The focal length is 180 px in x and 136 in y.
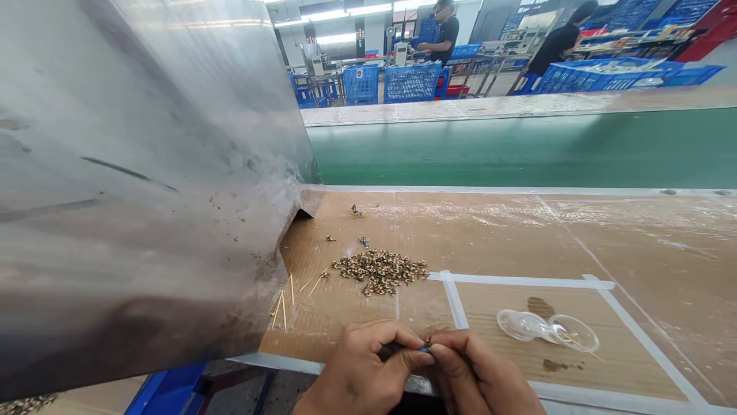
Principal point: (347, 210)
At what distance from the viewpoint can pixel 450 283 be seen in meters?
0.27

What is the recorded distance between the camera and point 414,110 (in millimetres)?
868

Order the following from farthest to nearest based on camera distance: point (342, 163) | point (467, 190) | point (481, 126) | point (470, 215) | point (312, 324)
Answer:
point (481, 126) → point (342, 163) → point (467, 190) → point (470, 215) → point (312, 324)

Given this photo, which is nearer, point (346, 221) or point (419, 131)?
point (346, 221)

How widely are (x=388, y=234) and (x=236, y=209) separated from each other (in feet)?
0.83

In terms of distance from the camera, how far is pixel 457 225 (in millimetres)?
342

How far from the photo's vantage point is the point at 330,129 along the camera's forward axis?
79.4 cm

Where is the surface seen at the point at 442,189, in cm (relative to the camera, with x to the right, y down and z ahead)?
(21.8, -6.5, 42.3)

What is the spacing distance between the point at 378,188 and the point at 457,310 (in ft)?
1.06

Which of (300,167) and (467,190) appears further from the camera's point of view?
(467,190)

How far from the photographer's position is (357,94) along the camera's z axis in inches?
80.46

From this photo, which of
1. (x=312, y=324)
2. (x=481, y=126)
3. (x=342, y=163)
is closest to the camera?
(x=312, y=324)

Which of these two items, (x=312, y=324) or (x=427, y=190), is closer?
(x=312, y=324)

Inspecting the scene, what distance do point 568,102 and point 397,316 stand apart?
3.943 ft

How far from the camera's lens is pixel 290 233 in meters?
0.37

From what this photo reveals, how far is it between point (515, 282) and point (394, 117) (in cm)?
88.2

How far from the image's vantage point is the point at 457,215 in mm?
359

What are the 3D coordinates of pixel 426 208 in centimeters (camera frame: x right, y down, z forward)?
(16.2, -0.7, 37.9)

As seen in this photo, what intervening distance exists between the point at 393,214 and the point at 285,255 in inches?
9.15

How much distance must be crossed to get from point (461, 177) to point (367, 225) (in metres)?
0.31

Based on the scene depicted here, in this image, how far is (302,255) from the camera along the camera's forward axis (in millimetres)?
326

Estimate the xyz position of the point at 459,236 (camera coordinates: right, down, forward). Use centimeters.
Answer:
(19.7, 5.8, 32.4)

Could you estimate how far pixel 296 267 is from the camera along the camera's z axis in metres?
0.31
